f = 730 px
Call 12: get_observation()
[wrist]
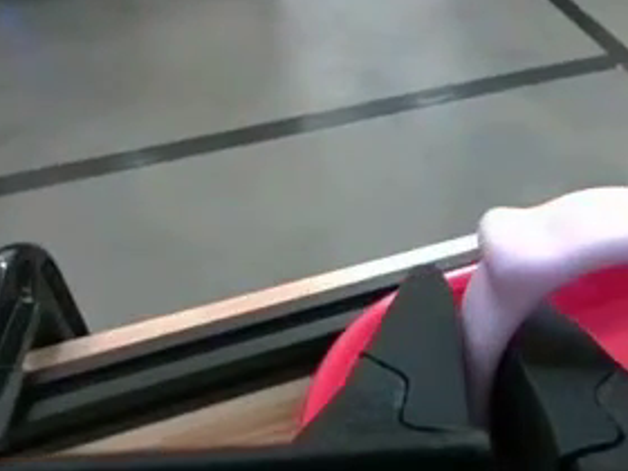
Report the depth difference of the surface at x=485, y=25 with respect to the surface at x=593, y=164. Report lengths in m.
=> about 0.51 m
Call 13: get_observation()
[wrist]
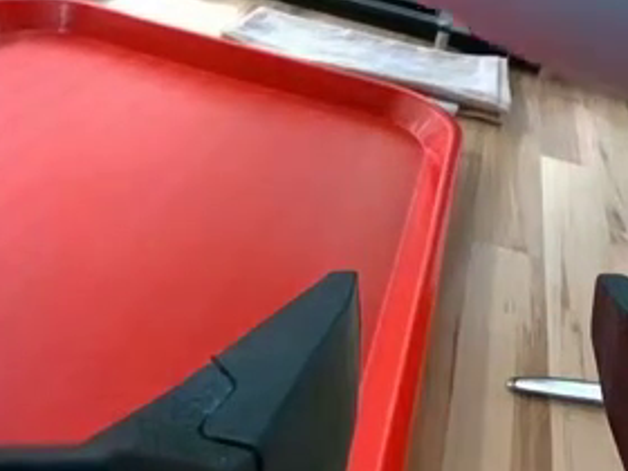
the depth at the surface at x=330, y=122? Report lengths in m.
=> about 0.52 m
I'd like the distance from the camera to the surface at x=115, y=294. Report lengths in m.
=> about 0.34 m
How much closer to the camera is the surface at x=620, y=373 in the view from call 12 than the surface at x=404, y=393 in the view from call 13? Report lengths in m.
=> 0.21 m
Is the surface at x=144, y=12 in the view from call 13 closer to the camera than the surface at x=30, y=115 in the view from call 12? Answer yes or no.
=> yes
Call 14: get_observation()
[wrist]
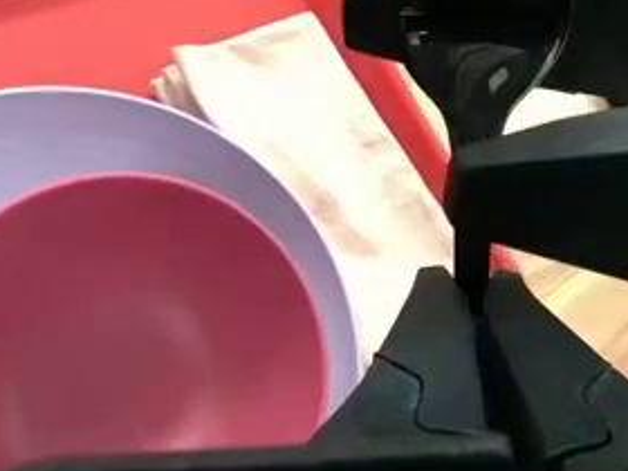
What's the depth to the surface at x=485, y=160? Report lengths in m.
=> about 0.09 m
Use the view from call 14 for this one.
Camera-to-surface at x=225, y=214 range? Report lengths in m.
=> about 0.31 m
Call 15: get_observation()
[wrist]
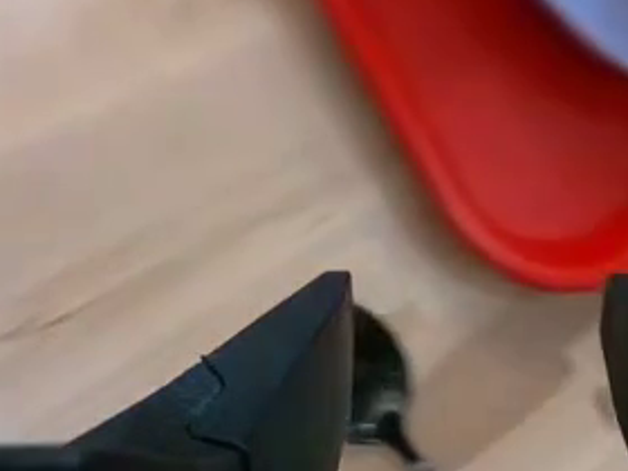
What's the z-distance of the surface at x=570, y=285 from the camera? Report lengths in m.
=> about 0.29 m
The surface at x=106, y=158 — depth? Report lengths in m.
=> about 0.28 m
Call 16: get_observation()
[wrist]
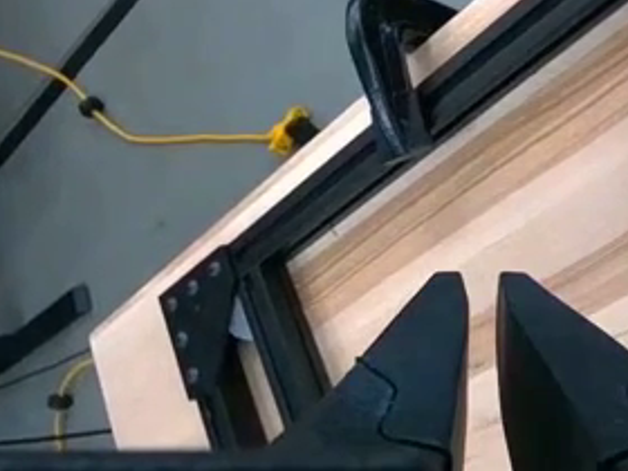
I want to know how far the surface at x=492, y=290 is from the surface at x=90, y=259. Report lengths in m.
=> about 2.03 m
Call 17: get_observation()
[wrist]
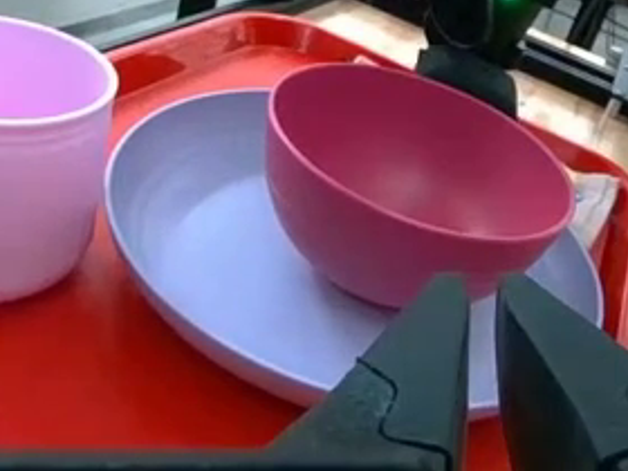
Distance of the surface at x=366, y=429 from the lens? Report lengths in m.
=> about 0.06 m
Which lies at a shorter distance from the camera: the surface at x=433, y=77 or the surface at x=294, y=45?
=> the surface at x=433, y=77
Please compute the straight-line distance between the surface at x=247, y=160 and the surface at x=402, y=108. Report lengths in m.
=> about 0.10 m
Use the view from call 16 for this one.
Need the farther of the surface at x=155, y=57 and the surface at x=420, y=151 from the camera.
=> the surface at x=155, y=57
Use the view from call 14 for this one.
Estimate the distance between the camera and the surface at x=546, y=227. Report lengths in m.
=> about 0.10 m
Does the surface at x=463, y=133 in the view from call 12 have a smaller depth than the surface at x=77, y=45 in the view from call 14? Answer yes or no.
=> no
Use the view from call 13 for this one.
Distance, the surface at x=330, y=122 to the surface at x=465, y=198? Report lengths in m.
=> about 0.12 m
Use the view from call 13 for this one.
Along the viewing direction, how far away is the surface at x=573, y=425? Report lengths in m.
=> about 0.31 m
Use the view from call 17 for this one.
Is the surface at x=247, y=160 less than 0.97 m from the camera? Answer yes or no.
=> yes
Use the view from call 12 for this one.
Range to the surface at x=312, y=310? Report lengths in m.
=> about 0.27 m
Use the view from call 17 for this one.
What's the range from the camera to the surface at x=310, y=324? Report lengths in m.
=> about 0.34 m
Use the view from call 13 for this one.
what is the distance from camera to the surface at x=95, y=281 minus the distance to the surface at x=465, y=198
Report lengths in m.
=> about -0.12 m
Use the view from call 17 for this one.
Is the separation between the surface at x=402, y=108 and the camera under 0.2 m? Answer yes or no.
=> no
